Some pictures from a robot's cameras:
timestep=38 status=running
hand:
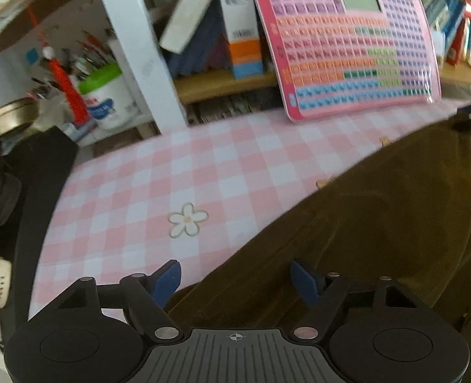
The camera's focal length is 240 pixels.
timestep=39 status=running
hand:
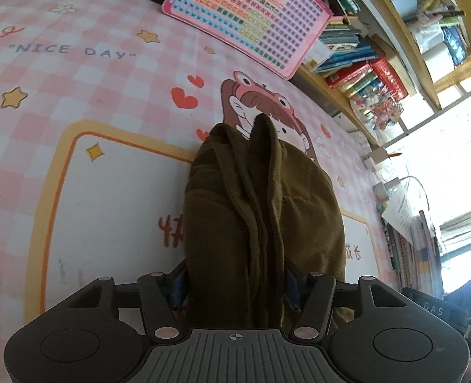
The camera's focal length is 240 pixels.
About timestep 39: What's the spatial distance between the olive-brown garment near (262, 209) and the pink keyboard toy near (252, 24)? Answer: 0.409 m.
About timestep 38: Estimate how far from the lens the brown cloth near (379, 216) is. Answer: 0.165 m.
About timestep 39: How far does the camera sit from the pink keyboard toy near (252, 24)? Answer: 0.376 m.
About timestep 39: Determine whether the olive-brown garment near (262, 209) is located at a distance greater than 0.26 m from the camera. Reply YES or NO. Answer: NO.
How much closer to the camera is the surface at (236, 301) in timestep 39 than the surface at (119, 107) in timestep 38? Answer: 0.227 m.
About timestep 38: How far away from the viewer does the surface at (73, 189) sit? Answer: 0.290 m.
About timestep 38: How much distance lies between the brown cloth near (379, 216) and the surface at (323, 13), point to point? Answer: 0.256 m.
